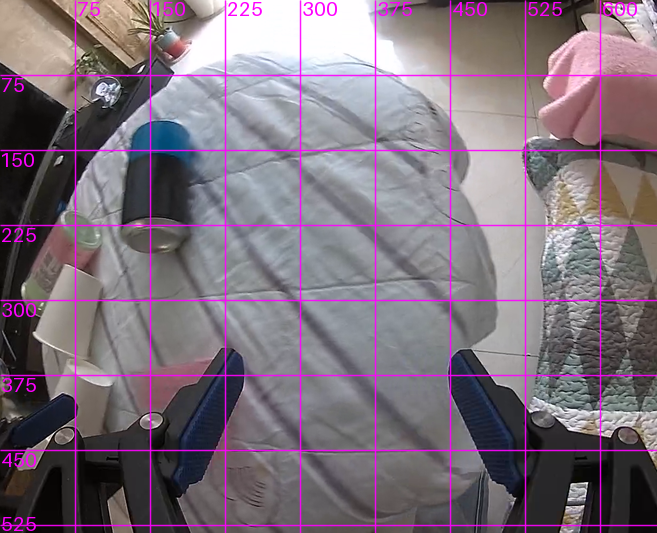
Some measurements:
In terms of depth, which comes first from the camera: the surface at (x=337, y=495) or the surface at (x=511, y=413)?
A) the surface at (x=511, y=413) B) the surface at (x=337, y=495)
A

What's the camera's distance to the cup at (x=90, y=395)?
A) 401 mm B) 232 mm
B

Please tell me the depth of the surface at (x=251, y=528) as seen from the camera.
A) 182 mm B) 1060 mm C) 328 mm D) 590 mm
A

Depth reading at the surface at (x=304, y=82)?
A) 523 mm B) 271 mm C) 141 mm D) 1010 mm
B

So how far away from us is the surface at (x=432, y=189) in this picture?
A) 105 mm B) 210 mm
B

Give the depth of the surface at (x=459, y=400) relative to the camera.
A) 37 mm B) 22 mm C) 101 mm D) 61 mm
C

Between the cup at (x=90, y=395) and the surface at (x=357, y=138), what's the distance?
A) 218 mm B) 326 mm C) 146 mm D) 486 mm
B

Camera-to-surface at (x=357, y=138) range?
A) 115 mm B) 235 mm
B

